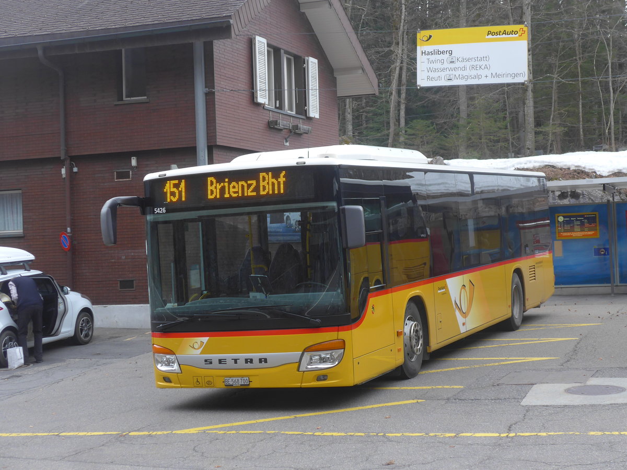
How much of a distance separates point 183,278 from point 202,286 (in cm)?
25

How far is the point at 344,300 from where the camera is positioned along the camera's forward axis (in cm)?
820

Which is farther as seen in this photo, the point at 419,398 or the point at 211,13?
the point at 211,13

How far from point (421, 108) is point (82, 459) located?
134 feet

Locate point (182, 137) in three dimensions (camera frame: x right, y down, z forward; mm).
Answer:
(-2857, -2138, 17391)

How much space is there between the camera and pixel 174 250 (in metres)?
8.68

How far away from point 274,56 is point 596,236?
9.39 meters

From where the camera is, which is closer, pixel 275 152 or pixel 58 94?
pixel 275 152

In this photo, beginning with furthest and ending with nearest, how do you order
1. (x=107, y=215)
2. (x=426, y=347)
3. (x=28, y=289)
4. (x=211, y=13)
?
(x=211, y=13)
(x=28, y=289)
(x=426, y=347)
(x=107, y=215)

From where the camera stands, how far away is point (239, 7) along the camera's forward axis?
1691cm

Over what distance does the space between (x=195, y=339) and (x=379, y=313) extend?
2.05 meters

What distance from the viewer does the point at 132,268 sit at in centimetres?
1789

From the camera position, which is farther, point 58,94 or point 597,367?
point 58,94

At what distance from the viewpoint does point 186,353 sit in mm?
8609

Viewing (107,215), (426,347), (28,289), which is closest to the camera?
(107,215)

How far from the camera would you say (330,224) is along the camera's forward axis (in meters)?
8.21

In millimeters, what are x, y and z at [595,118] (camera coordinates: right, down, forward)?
(15900, -6557, 44938)

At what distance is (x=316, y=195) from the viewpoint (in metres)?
8.30

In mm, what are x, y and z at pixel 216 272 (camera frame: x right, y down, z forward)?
(-1032, 401, 8438)

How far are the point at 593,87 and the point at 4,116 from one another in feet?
116

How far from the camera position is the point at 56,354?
14.6 metres

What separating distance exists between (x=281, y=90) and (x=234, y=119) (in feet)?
9.52

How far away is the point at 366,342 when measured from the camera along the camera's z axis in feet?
28.1
